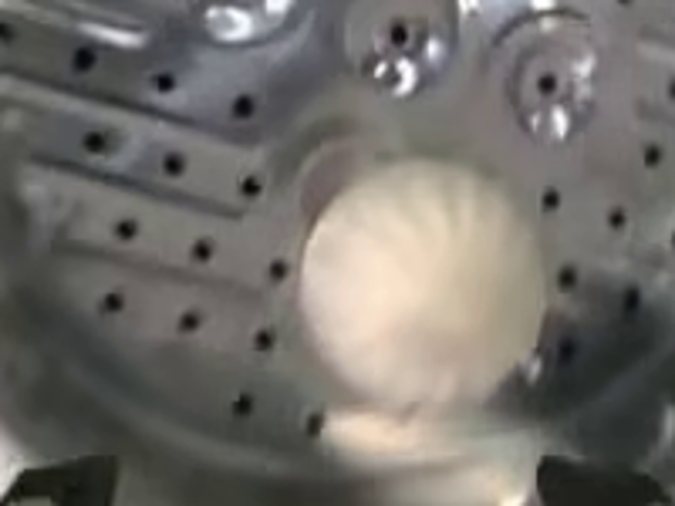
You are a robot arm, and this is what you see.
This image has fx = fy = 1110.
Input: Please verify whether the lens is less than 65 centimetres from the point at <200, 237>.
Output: Yes.
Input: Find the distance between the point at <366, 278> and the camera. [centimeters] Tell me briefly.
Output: Roughly 31.2 centimetres.
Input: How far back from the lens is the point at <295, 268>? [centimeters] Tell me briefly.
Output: Close to 34.4 centimetres.
